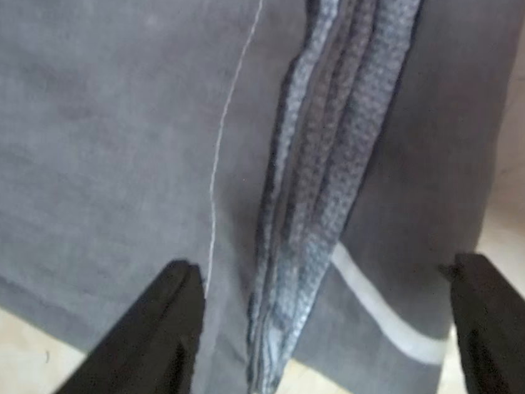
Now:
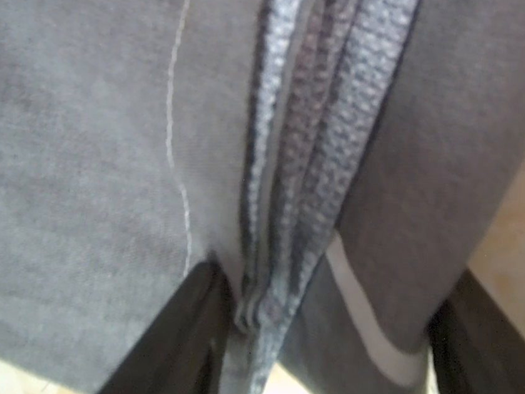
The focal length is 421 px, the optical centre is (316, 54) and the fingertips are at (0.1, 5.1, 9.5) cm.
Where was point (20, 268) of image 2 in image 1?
[94, 270]
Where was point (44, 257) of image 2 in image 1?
[113, 262]
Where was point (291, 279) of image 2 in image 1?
[299, 290]
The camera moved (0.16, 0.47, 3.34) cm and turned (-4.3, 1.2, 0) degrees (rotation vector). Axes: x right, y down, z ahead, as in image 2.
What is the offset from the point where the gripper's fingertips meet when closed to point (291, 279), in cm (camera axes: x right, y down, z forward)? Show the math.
In image 1: (299, 290)
Lens distortion: small, but non-square pixels can throw off triangulation
Estimated depth ~ 8.6 cm
Right of the camera ~ -0.5 cm
Down from the camera ~ 4.3 cm
From the fingertips = (right, down, depth) - fingertips = (-0.5, 4.3, 8.6) - (0.1, 5.1, 9.5) = (-0.6, -0.8, -0.9) cm
Between the fingers? maybe
